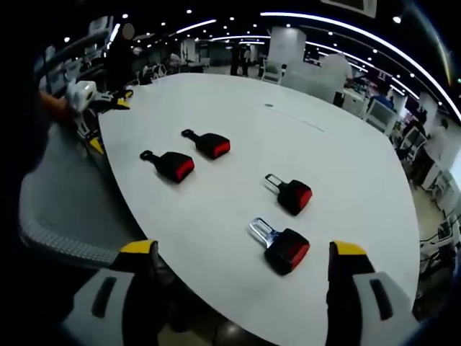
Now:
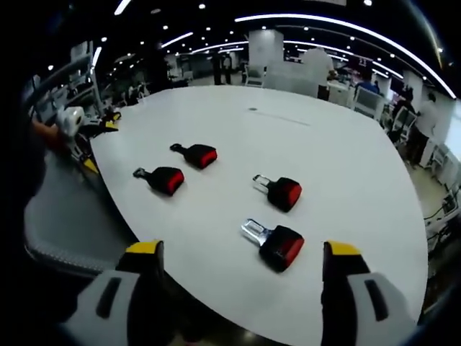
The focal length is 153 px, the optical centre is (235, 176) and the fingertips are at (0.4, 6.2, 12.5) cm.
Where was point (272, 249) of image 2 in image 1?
[278, 252]
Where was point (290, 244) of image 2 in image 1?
[296, 249]
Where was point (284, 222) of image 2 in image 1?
[292, 225]
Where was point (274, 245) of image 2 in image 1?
[281, 248]
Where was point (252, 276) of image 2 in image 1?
[255, 277]
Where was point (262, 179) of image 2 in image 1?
[274, 179]
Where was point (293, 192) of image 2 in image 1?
[304, 196]
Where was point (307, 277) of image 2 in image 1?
[310, 282]
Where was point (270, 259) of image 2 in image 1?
[275, 262]
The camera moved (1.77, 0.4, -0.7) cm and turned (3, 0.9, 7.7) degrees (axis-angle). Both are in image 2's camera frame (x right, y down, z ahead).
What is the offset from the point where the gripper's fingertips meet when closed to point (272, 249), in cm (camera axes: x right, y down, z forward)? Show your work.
In image 1: (278, 252)
Lens distortion: too large to triangulate
Estimated depth ≈ 16.4 cm
Right of the camera ≈ 4.4 cm
Down from the camera ≈ 8.7 cm
Offset = (right, down, depth) - fingertips = (4.4, 8.7, 16.4) - (0.4, 6.2, 12.5) = (4.0, 2.5, 3.9) cm
Between the fingers? no
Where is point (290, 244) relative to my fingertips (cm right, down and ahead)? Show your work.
In image 1: (296, 249)
Lens distortion: too large to triangulate
Estimated depth ≈ 16.3 cm
Right of the camera ≈ 6.7 cm
Down from the camera ≈ 8.2 cm
Offset = (right, down, depth) - fingertips = (6.7, 8.2, 16.3) - (0.4, 6.2, 12.5) = (6.3, 2.0, 3.8) cm
Between the fingers? no
